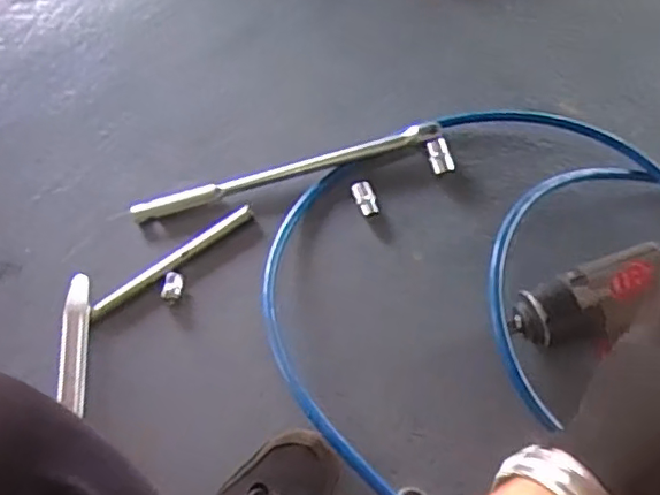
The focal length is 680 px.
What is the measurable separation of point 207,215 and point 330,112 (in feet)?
0.668

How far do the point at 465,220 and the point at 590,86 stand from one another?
0.813 feet

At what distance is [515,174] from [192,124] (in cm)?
38.2

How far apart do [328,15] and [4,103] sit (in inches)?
16.01

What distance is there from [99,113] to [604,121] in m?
0.598

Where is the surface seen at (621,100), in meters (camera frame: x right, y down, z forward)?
(0.350, -0.176, 0.817)

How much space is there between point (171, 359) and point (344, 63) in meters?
0.408

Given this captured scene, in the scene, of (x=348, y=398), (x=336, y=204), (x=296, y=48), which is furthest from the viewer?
(x=296, y=48)

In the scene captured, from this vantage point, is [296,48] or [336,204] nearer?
[336,204]

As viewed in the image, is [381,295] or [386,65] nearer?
[381,295]

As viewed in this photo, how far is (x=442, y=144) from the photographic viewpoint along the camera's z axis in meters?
0.773

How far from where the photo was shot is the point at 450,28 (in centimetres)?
86.4

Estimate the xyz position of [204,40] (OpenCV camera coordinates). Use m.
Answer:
(-0.152, -0.250, 0.824)

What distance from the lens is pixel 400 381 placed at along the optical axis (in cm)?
69.1

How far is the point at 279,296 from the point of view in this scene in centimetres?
70.1

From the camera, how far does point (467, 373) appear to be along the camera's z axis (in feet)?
2.293

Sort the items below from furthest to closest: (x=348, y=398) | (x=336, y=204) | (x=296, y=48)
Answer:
(x=296, y=48) → (x=336, y=204) → (x=348, y=398)

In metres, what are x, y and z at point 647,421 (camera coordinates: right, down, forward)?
(0.152, 0.083, 0.326)

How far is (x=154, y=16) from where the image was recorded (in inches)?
33.60

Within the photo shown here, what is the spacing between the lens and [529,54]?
2.778 ft

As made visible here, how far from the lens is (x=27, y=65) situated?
2.746ft

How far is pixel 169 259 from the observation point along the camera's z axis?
0.735 meters

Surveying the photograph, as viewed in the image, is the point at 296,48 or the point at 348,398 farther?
the point at 296,48
